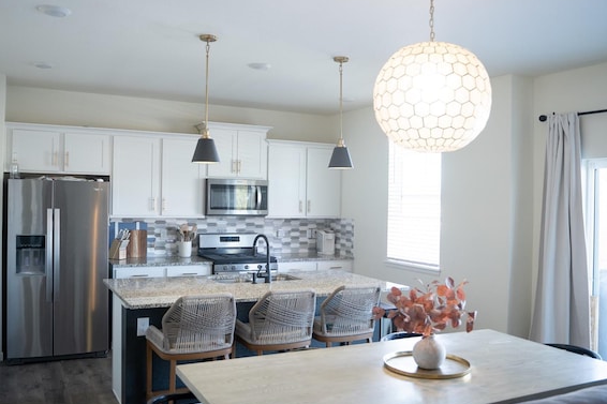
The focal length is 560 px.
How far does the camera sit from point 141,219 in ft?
20.0

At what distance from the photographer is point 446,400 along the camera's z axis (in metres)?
2.07

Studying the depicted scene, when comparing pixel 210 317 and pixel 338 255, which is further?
pixel 338 255

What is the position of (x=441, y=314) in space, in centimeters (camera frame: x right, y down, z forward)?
(57, 47, 234)

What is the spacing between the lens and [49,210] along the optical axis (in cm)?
517

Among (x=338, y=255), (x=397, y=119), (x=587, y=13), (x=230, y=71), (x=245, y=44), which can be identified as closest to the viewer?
(x=397, y=119)

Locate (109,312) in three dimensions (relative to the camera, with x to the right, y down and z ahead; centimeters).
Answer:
(-195, 111, 564)

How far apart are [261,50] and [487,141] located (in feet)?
7.05

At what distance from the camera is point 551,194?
4.56m

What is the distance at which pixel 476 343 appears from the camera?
2.93m

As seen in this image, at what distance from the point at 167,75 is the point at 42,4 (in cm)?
179

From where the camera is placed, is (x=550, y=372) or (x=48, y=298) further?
(x=48, y=298)

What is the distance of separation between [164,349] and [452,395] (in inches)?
71.0

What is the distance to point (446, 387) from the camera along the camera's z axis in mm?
2223

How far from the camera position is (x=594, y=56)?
4.14 metres

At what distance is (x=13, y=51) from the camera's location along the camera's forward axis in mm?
4299

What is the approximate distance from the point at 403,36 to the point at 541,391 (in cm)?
245

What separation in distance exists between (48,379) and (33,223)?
1.41 m

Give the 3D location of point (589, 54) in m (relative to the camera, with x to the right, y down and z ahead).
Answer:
(2.07, -1.07, 4.08)

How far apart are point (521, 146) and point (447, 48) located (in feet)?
9.90

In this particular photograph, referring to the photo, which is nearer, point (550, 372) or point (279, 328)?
point (550, 372)

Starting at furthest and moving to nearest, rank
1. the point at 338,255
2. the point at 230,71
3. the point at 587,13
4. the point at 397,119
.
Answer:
the point at 338,255, the point at 230,71, the point at 587,13, the point at 397,119

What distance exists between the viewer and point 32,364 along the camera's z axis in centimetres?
509
